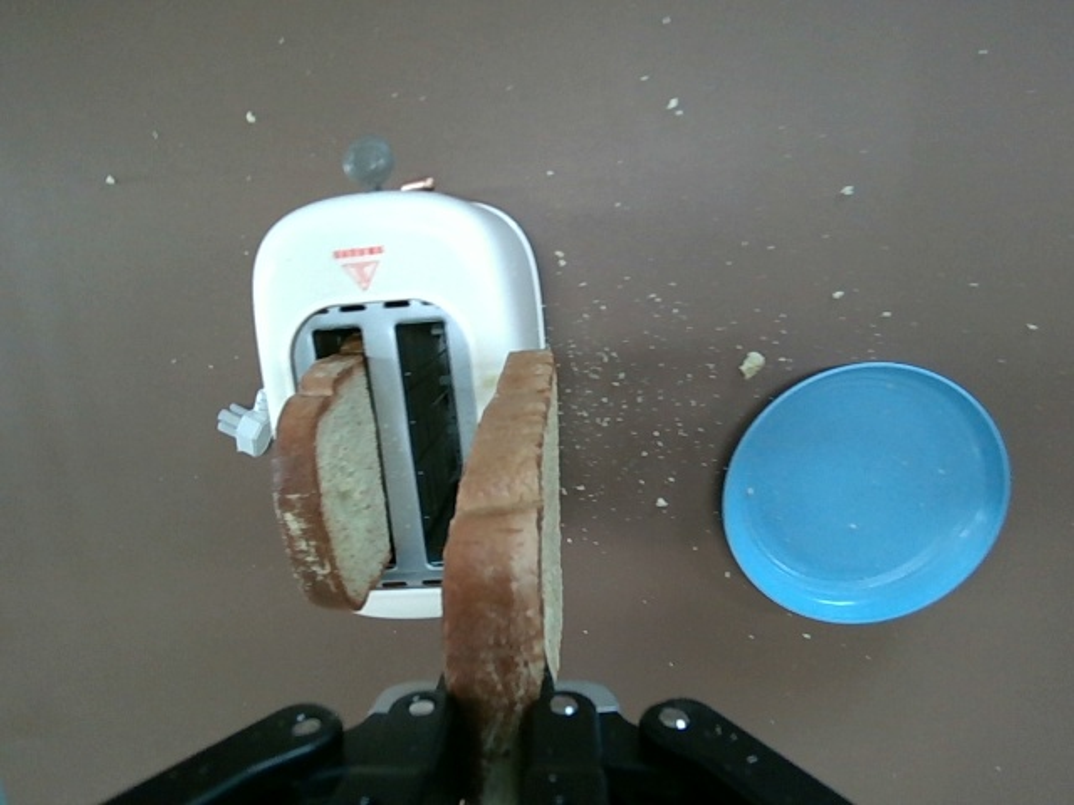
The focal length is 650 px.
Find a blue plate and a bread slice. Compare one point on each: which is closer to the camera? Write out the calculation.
Blue plate: pixel (866, 490), depth ≈ 47.7 cm
Bread slice: pixel (326, 460), depth ≈ 26.7 cm
Depths: 26.7 < 47.7
Answer: bread slice
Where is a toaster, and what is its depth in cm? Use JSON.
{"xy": [423, 272], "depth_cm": 30.3}
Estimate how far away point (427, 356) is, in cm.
32.8
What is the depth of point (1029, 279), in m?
0.44
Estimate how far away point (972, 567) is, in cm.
46.4
